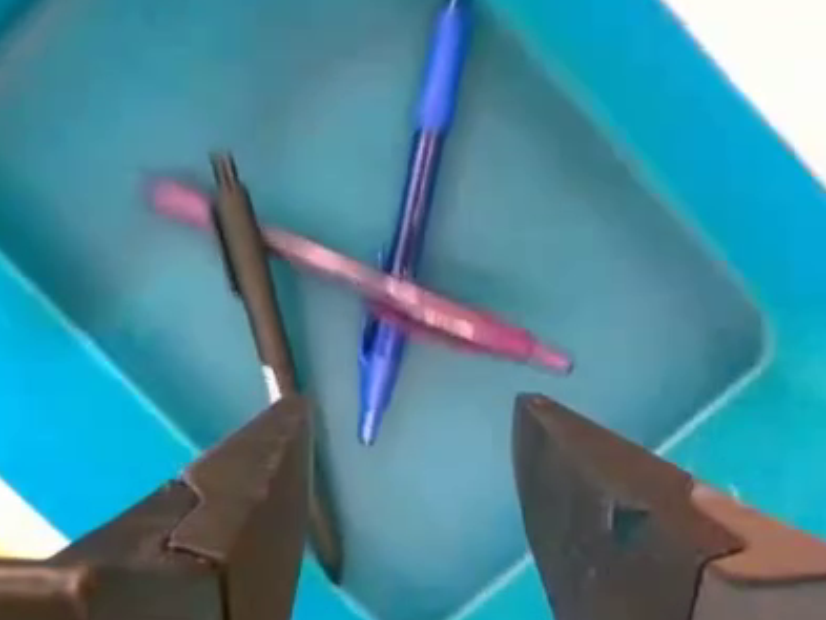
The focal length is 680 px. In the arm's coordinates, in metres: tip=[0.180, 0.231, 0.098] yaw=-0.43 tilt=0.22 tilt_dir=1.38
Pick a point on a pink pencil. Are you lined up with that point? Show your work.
Pink pencil: at (434, 316)
Where the gripper would land: (414, 327)
Gap right in the image ≈ 0.006 m
Gap up in the image ≈ 0.004 m
Image right, in the arm's axes = (cos(yaw), sin(yaw)) = (cos(-0.43), sin(-0.43)) = (0.909, -0.417)
Image up, in the arm's axes = (-sin(yaw), cos(yaw)) = (0.417, 0.909)
Move = gap right × image right + gap up × image up = 0.006 × (0.909, -0.417) + 0.004 × (0.417, 0.909) = (0.007, 0.001) m
New position = tip + move = (0.180, 0.231) + (0.007, 0.001) = (0.187, 0.232) m
Distance to move = √(0.007² + 0.001²) = 0.007 m
Lined up (within 0.02 m)? 0.007 < 0.02, so yes
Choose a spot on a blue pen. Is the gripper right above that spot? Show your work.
Blue pen: at (383, 337)
Where the gripper would land: (414, 327)
Gap right in the image ≈ -0.009 m
Gap up in the image ≈ -0.004 m
Image right, in the arm's axes = (cos(yaw), sin(yaw)) = (cos(-0.43), sin(-0.43)) = (0.909, -0.417)
Image up, in the arm's axes = (-sin(yaw), cos(yaw)) = (0.417, 0.909)
Move = gap right × image right + gap up × image up = -0.009 × (0.909, -0.417) + (-0.004) × (0.417, 0.909) = (-0.010, 0.000) m
New position = tip + move = (0.180, 0.231) + (-0.010, 0.000) = (0.170, 0.231) m
Distance to move = √((-0.010)² + 0.000²) = 0.010 m
Lined up (within 0.02 m)? 0.010 < 0.02, so yes
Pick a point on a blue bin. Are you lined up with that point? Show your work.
Blue bin: at (5, 68)
Where the gripper would land: (414, 327)
Gap right in the image ≈ -0.127 m
Gap up in the image ≈ 0.080 m
Image right, in the arm's axes = (cos(yaw), sin(yaw)) = (cos(-0.43), sin(-0.43)) = (0.909, -0.417)
Image up, in the arm's axes = (-sin(yaw), cos(yaw)) = (0.417, 0.909)
Move = gap right × image right + gap up × image up = -0.127 × (0.909, -0.417) + 0.080 × (0.417, 0.909) = (-0.082, 0.126) m
New position = tip + move = (0.180, 0.231) + (-0.082, 0.126) = (0.098, 0.357) m
Distance to move = √((-0.082)² + 0.126²) = 0.150 m
Lined up (within 0.02 m)? 0.150 ≥ 0.02, so no
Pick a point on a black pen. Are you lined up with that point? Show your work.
Black pen: at (234, 211)
Where the gripper would land: (414, 327)
Gap right in the image ≈ -0.055 m
Gap up in the image ≈ 0.035 m
Image right, in the arm's axes = (cos(yaw), sin(yaw)) = (cos(-0.43), sin(-0.43)) = (0.909, -0.417)
Image up, in the arm's axes = (-sin(yaw), cos(yaw)) = (0.417, 0.909)
Move = gap right × image right + gap up × image up = -0.055 × (0.909, -0.417) + 0.035 × (0.417, 0.909) = (-0.035, 0.055) m
New position = tip + move = (0.180, 0.231) + (-0.035, 0.055) = (0.145, 0.286) m
Distance to move = √((-0.035)² + 0.055²) = 0.065 m
Lined up (within 0.02 m)? 0.065 ≥ 0.02, so no
